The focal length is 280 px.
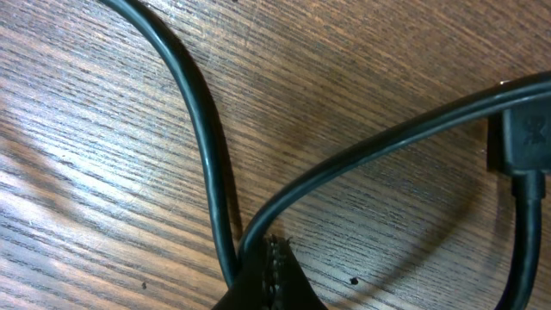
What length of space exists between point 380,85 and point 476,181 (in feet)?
0.157

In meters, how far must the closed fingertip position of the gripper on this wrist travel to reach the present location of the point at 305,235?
0.013

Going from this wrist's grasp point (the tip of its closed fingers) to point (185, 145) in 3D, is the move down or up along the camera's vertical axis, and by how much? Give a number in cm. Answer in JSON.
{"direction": "up", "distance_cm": 3.7}

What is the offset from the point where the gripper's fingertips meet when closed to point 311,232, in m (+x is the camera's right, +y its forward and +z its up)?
(0.013, 0.000, 0.008)

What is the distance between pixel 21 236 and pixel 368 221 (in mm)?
116

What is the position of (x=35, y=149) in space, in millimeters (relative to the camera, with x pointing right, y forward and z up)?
(-72, 83, 2)

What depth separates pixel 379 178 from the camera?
0.090 meters

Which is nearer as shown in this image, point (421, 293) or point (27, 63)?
point (27, 63)

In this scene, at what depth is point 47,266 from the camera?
0.096 m

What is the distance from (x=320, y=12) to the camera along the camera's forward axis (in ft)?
0.242

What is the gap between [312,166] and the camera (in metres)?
0.088

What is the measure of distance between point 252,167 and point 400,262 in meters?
0.065

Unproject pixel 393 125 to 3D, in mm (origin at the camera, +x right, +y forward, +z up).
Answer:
(36, 85, 9)

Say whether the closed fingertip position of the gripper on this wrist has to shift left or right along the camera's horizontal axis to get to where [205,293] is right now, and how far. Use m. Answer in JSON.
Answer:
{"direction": "left", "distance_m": 0.025}

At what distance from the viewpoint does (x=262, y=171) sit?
0.287ft

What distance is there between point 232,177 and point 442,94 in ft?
0.224

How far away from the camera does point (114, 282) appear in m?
0.099

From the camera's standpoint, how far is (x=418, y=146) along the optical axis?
3.43 inches

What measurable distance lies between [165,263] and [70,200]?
37 millimetres

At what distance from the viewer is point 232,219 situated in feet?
0.304

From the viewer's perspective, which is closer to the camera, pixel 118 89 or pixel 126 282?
pixel 118 89

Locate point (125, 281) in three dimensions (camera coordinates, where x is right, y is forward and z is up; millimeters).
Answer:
(-54, 99, -45)

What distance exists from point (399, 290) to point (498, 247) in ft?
0.128

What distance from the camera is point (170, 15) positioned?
72 mm

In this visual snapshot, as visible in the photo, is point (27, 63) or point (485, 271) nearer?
point (27, 63)
